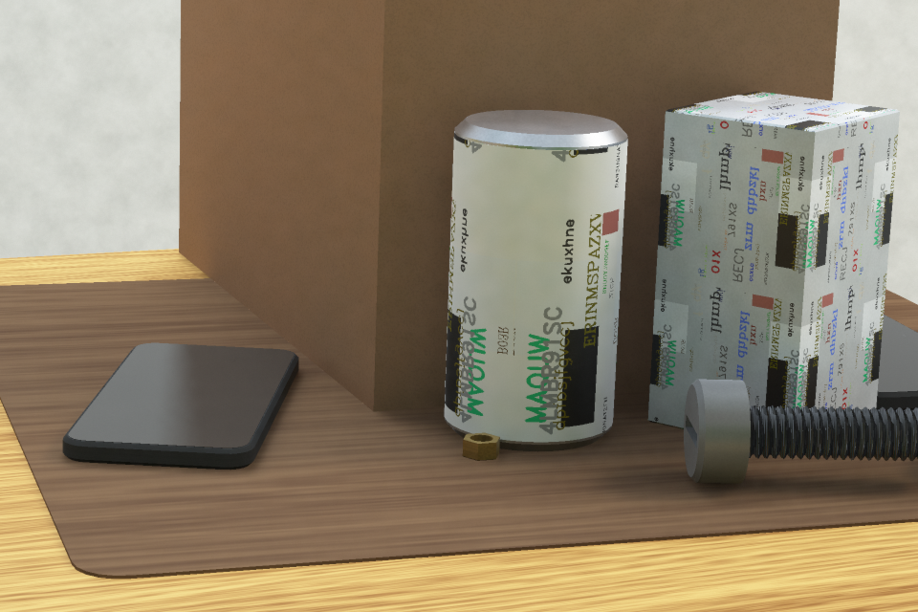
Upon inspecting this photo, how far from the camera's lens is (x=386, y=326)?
0.939m

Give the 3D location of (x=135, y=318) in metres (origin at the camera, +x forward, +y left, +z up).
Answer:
(1.078, 0.147, -0.006)

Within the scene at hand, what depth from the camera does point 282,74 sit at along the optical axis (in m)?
1.034

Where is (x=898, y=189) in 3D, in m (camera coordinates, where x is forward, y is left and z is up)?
(4.370, -0.811, 0.214)

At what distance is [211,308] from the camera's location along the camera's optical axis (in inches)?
43.39

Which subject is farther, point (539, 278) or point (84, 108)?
point (84, 108)

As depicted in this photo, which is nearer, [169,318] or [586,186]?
[586,186]

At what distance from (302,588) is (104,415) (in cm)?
17.5

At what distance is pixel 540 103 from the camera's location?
941 mm

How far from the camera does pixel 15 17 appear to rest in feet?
13.859

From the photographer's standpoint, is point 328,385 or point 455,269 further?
point 328,385

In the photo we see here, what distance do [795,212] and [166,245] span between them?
350.9 cm

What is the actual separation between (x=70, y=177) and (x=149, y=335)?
130.13 inches

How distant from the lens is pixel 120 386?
3.076 ft

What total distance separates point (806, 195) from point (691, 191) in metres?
0.050

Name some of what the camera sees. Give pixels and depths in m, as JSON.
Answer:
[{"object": "box", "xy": [773, 251], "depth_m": 0.898}, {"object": "can", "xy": [535, 277], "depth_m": 0.880}]

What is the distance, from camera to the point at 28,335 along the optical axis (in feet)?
3.421

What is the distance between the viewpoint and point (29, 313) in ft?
3.547
